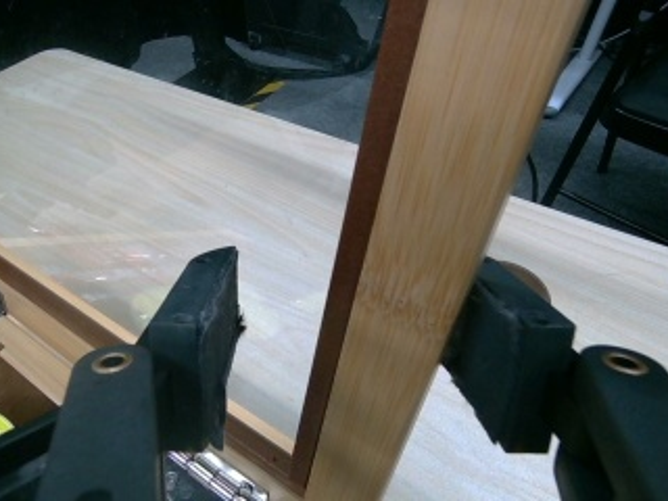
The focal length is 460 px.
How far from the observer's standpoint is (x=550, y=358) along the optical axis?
2.77 inches

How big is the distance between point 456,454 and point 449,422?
0.048ft

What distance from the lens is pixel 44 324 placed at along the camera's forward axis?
0.17m

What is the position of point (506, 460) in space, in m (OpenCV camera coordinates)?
(0.079, 0.097, 0.215)

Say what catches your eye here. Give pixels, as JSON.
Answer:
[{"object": "lid", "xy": [439, 207]}]

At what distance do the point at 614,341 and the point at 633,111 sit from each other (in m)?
0.70

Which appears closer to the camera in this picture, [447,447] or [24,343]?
[24,343]

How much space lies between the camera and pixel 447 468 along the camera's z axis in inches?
8.35

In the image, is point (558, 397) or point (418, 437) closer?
point (558, 397)

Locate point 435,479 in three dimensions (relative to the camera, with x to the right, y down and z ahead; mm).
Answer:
(46, 104, 209)

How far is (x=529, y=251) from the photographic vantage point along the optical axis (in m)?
0.30

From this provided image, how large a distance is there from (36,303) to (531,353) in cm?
17.2

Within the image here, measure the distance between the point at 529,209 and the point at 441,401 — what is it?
15.8cm

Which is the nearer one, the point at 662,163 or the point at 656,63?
the point at 656,63

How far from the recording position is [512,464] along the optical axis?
0.21m

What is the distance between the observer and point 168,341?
66 millimetres

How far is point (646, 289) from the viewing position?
27.9 cm

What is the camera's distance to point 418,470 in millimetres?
211
